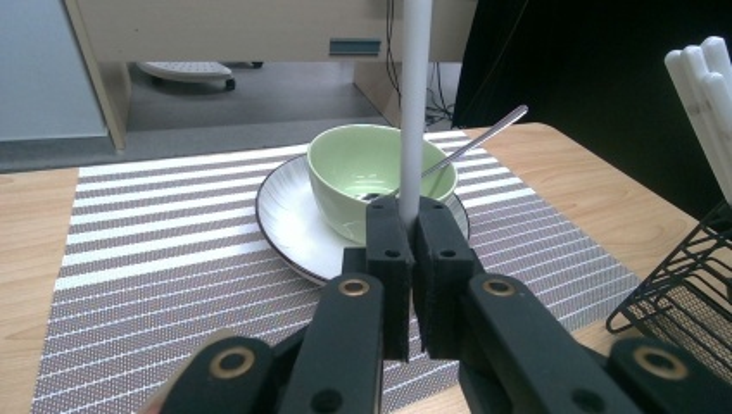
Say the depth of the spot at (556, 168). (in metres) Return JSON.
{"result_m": 0.48}

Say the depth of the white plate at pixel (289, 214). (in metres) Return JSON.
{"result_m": 0.33}

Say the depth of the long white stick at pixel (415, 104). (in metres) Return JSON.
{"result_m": 0.09}

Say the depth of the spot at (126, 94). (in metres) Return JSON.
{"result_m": 1.56}

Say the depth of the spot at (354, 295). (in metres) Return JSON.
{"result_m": 0.07}

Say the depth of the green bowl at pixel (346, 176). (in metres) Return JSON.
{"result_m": 0.35}

